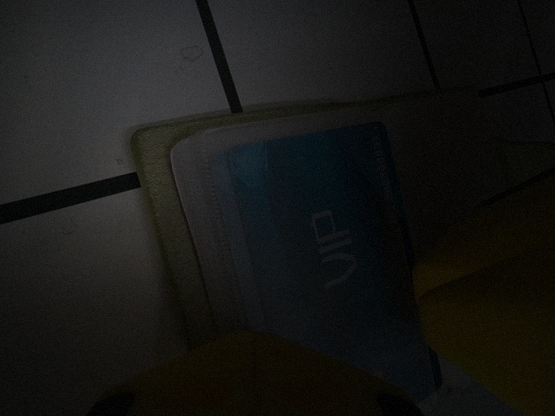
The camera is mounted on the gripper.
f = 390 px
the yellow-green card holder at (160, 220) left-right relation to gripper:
Left
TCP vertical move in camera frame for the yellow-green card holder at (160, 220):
Up
